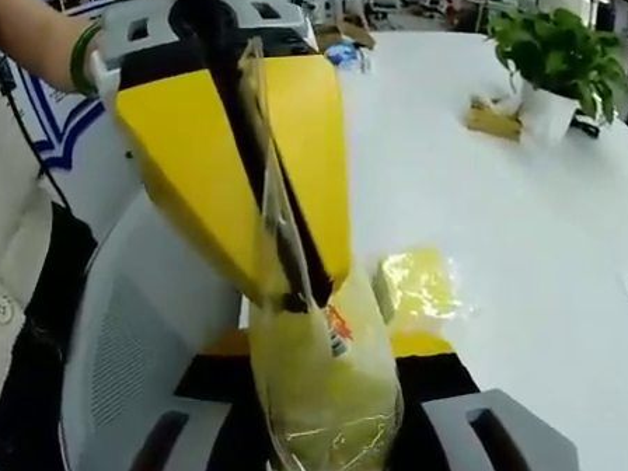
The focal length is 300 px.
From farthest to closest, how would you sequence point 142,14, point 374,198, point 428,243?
1. point 374,198
2. point 428,243
3. point 142,14

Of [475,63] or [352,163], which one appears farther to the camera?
[475,63]

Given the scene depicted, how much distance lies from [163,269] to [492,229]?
46.1cm

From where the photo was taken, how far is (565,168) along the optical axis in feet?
1.470

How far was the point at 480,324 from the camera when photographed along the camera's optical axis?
307mm

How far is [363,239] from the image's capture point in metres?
0.422

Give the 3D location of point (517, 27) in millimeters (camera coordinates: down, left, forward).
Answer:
(-434, -443, 403)

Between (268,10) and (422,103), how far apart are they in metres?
0.723

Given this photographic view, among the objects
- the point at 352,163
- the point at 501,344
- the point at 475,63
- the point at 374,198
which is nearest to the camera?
the point at 501,344

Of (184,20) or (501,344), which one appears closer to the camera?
(184,20)

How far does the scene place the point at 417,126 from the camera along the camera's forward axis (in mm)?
606

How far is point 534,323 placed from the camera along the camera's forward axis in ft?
0.938

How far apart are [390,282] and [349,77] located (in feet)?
2.559

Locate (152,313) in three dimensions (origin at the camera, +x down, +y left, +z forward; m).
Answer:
(0.094, 0.184, 0.296)

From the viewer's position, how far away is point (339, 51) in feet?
3.217

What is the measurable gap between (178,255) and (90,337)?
0.515 feet

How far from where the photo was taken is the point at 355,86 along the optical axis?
2.635 feet

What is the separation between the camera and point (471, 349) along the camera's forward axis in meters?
0.289

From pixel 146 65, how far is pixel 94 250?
11.43 inches

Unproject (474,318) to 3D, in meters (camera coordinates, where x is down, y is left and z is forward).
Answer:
(0.107, -0.192, 0.313)

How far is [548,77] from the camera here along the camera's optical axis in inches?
15.79

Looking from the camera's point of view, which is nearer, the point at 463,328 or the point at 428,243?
the point at 463,328

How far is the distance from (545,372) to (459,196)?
0.312m
